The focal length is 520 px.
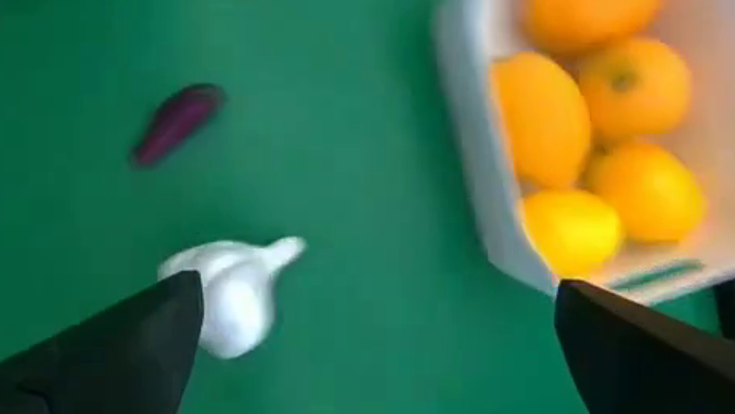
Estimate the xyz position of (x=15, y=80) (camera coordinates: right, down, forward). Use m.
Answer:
(-0.181, -0.065, 0.253)

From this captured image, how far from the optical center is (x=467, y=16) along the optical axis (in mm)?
263

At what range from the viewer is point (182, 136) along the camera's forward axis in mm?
262

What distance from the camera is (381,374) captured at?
0.992 feet

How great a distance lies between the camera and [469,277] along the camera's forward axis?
318 mm

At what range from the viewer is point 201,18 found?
0.278 m

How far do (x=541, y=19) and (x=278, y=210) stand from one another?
181 mm

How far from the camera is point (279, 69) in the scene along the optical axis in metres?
0.289

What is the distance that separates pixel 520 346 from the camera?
326 millimetres

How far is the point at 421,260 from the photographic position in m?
0.310

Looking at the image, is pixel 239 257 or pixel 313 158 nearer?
pixel 239 257

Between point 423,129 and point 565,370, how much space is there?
0.582 feet

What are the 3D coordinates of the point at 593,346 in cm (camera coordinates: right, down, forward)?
(4.1, 2.5, 9.6)

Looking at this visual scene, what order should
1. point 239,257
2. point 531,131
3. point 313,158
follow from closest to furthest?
1. point 239,257
2. point 531,131
3. point 313,158

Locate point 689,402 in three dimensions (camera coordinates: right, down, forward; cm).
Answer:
(4.5, 2.8, 7.5)

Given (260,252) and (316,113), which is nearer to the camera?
(260,252)

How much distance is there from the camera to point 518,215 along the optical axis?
267 millimetres

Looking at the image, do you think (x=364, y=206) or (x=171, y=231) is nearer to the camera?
(x=171, y=231)

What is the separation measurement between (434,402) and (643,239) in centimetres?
15.3

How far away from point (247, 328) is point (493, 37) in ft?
0.703

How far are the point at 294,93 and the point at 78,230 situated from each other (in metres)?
0.137

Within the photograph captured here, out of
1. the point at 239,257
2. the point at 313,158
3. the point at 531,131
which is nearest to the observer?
the point at 239,257

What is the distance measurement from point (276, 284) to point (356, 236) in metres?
0.053
